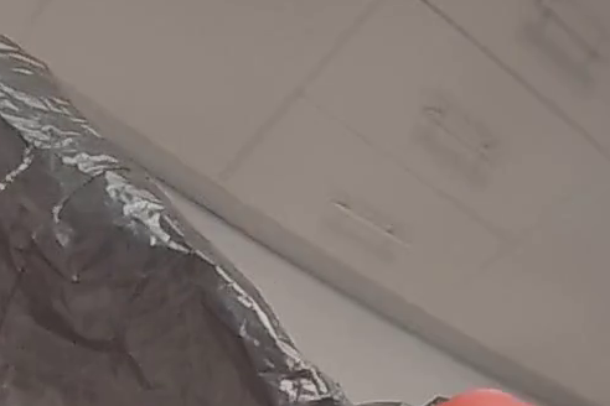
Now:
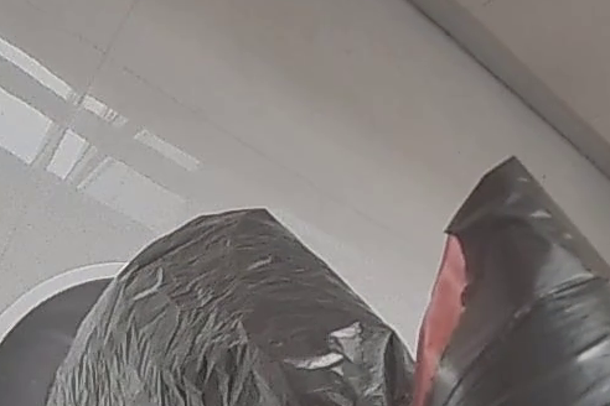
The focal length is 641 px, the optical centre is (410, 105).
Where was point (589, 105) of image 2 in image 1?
[558, 369]
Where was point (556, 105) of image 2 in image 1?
[526, 374]
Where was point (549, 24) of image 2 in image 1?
[503, 307]
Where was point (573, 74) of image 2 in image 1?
[536, 346]
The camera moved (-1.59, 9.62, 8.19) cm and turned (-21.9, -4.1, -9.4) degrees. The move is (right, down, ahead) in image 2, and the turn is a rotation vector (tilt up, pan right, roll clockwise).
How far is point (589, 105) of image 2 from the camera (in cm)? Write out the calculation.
Match in image 1: (558, 369)
Lens distortion: too large to triangulate
Depth by eye ≈ 127.3 cm
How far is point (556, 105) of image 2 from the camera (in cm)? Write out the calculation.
Match in image 1: (526, 374)
Lens distortion: too large to triangulate
Depth by eye ≈ 134.7 cm
